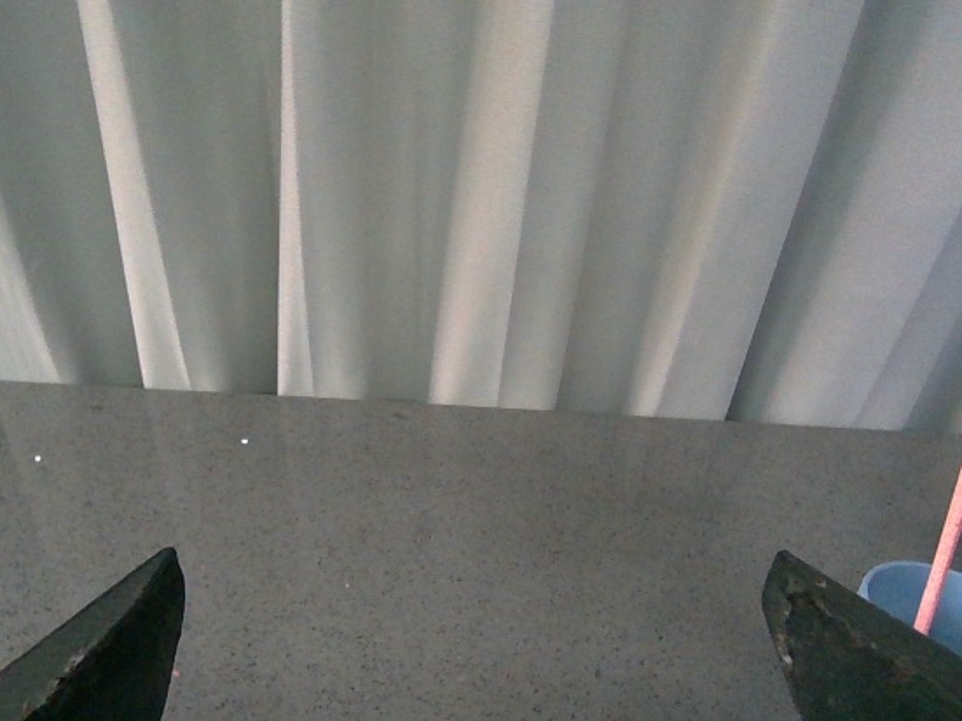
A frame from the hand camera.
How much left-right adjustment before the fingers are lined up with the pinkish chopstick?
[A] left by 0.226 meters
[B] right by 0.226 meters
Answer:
B
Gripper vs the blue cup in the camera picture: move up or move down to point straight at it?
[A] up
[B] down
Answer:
B
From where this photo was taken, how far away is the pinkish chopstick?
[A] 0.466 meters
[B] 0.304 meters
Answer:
B
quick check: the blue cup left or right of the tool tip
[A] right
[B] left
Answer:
A
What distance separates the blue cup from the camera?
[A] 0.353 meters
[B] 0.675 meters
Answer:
A
